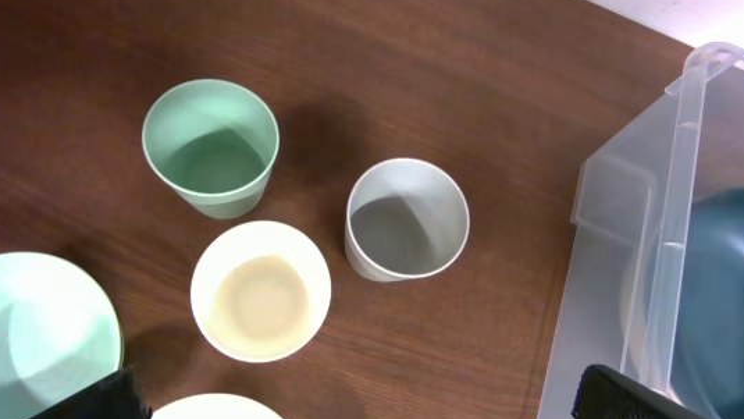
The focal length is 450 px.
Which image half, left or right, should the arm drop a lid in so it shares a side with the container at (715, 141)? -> right
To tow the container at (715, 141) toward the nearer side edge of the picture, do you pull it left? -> no
